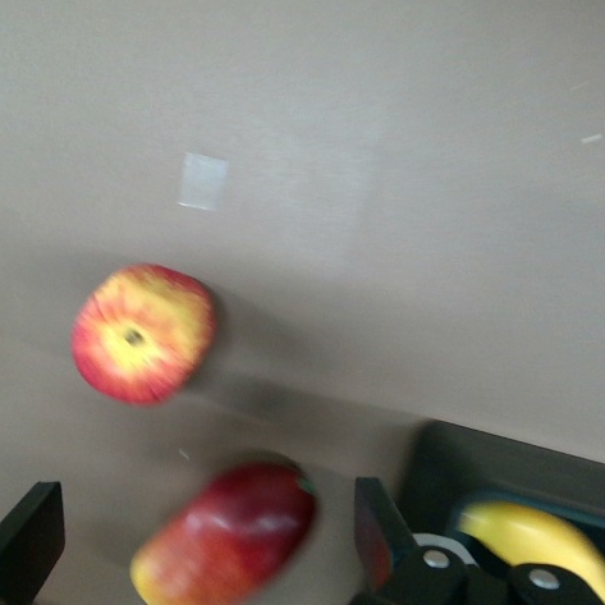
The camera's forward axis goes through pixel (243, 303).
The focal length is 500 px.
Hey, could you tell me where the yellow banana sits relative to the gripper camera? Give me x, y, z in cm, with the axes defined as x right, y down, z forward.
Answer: (15.3, 12.8, 27.3)
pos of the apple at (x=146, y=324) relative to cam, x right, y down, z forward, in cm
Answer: (-4.6, 1.0, 23.5)
